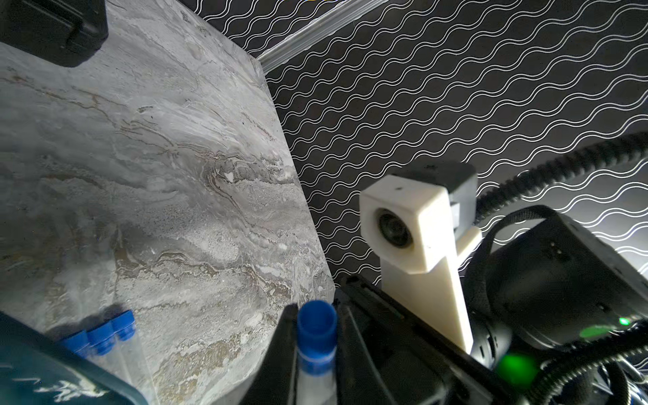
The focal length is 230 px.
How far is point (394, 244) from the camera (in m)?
0.102
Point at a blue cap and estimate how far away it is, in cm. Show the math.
Position in the image: (122, 322)
Endpoints: (119, 315), (131, 337)
Size in pixels = √((131 − 119)² + (337 − 315)²) = 25 px
Real size ≈ 2.1 cm
Depth = focal length × real size / size in pixels = 230 × 2.1 / 25 = 19.3 cm
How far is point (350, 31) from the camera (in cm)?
63.2
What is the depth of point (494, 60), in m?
0.532
